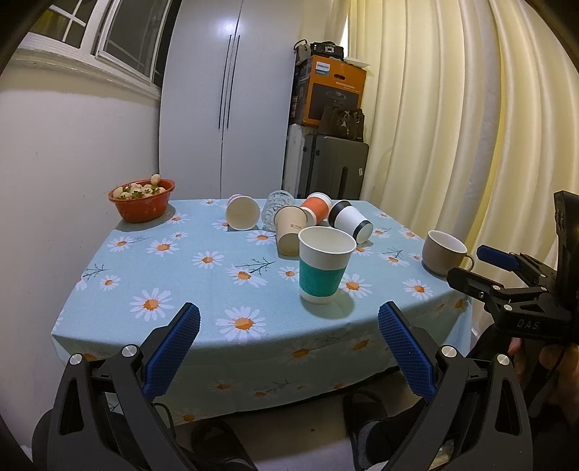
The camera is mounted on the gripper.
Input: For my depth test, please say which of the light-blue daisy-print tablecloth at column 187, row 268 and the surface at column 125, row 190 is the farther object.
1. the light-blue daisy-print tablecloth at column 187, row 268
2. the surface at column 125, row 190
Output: 2
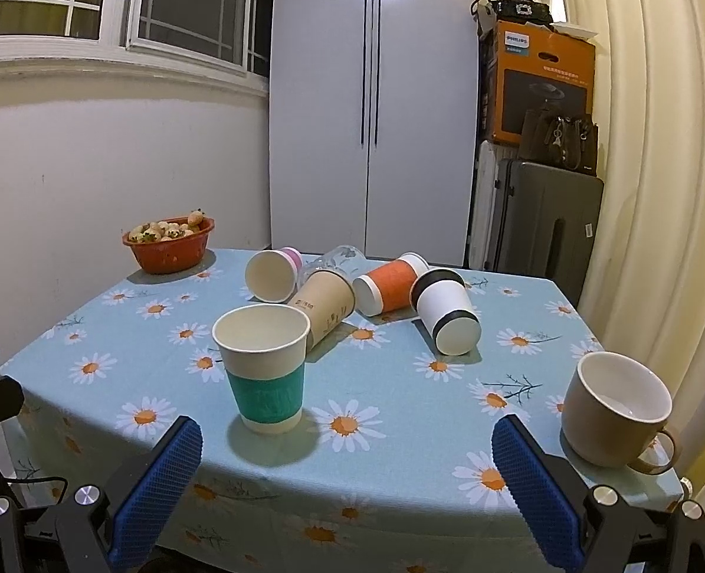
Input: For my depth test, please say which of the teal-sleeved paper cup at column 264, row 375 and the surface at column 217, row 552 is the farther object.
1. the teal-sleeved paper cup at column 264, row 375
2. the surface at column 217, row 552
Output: 2
